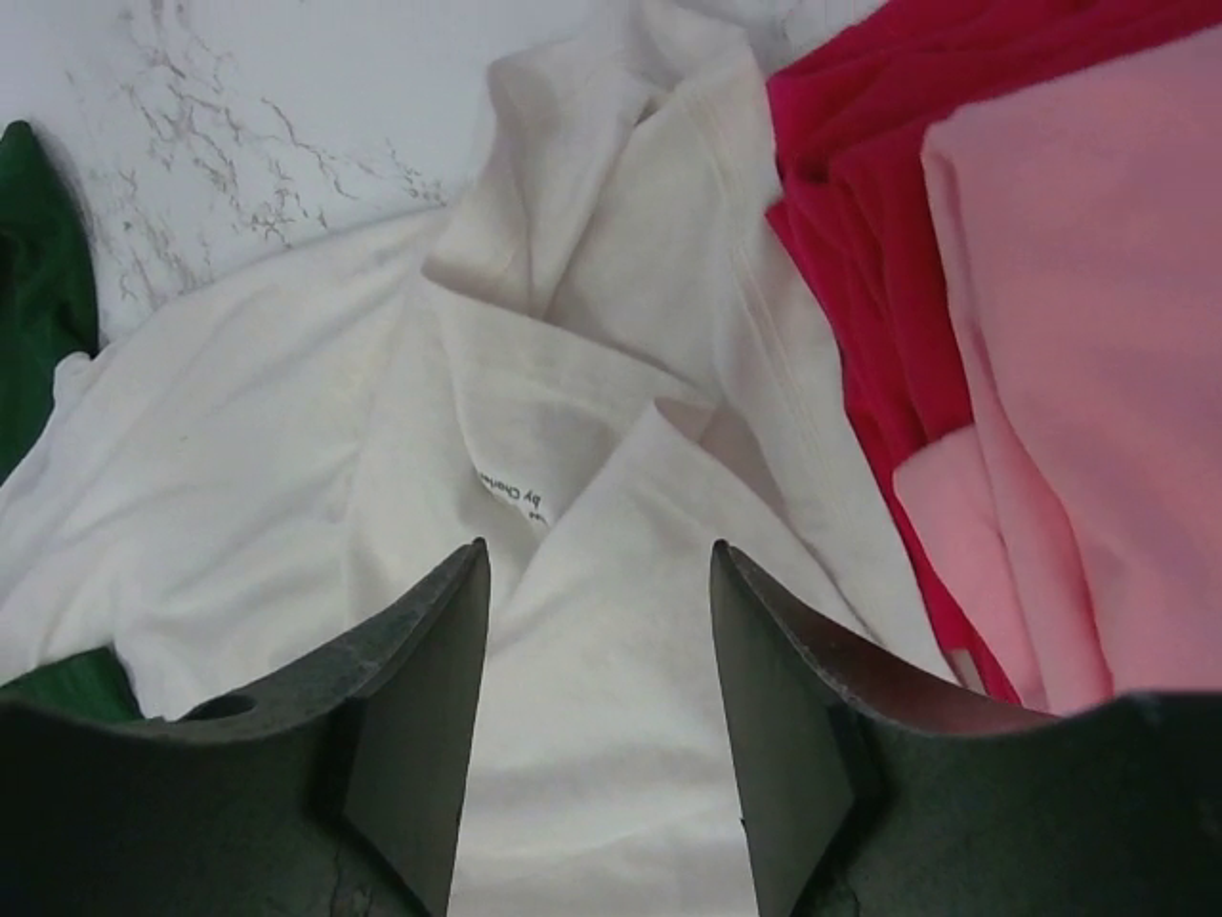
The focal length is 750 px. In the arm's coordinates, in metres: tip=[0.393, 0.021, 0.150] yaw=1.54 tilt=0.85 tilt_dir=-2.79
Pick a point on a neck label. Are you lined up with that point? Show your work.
Neck label: pixel (506, 493)
Going straight down, the gripper lands at: (743, 486)
Offset right in the image ≈ -0.091 m
Offset up in the image ≈ -0.005 m
Image right, in the arm's axes = (cos(yaw), sin(yaw)) = (cos(1.54), sin(1.54)) = (0.031, 1.000)
Image up, in the arm's axes = (-sin(yaw), cos(yaw)) = (-1.000, 0.031)
Move = offset right × image right + offset up × image up = -0.091 × (0.031, 1.000) + (-0.005) × (-1.000, 0.031) = (0.002, -0.091) m
Goal = tip + move = (0.393, 0.021) + (0.002, -0.091) = (0.395, -0.070) m
Length of the move = √(0.002² + (-0.091)²) = 0.091 m
Lined up (within 0.02 m)? 0.091 ≥ 0.02, so no
